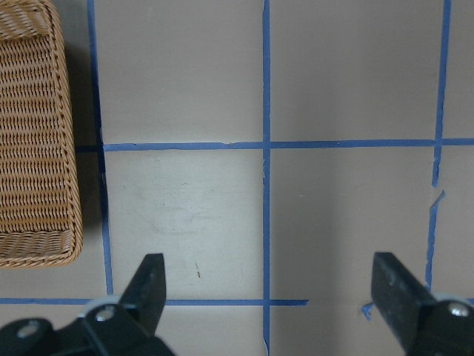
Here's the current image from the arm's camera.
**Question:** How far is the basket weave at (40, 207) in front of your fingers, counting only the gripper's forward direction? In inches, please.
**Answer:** 12.4 inches more.

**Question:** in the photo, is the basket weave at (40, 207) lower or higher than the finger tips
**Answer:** The basket weave at (40, 207) is higher in the photo.

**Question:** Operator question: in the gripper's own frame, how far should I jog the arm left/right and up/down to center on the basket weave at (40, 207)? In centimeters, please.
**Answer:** The in-plane displacement from the gripper axis to the basket weave at (40, 207) amounts to 30.5 centimeters left and 7.2 centimeters down.

